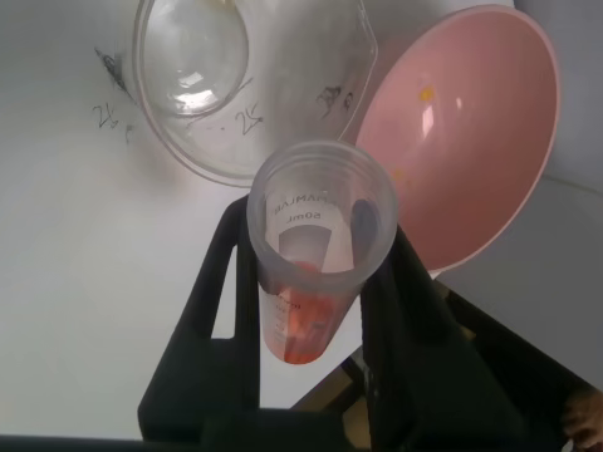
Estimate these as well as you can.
Give me the depth of the bowl at x=464, y=138. [cm]
=> 29.5 cm
Give me the depth of the spot at pixel x=130, y=209. [cm]
=> 22.9 cm
Give me the depth of the spot at pixel x=547, y=334. [cm]
=> 64.4 cm
